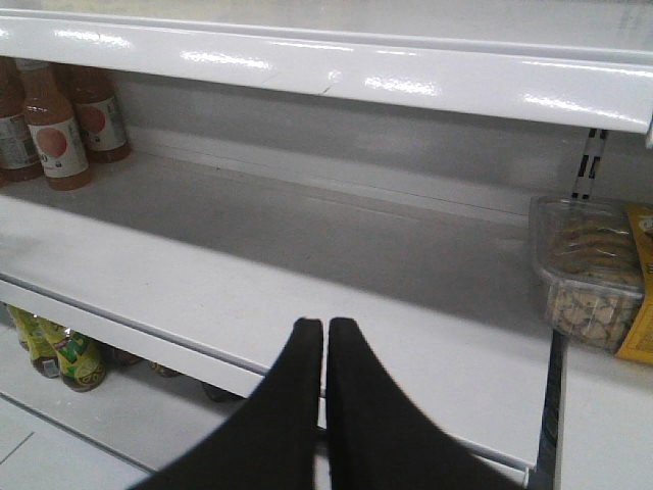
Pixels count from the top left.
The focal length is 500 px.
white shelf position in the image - (255, 266)
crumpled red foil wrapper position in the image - not found
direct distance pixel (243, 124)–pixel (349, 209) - 8.7 inches
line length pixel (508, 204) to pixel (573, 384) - 10.4 inches
